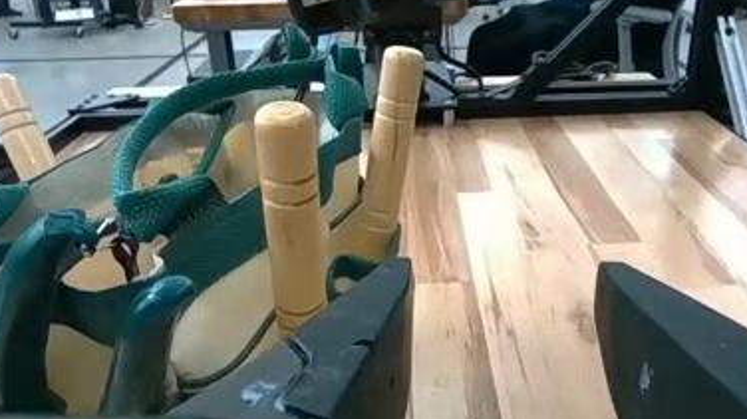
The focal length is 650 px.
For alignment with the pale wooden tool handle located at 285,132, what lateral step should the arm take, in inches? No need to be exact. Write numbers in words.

left: two inches

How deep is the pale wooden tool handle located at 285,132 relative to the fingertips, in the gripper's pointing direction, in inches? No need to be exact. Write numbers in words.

three inches

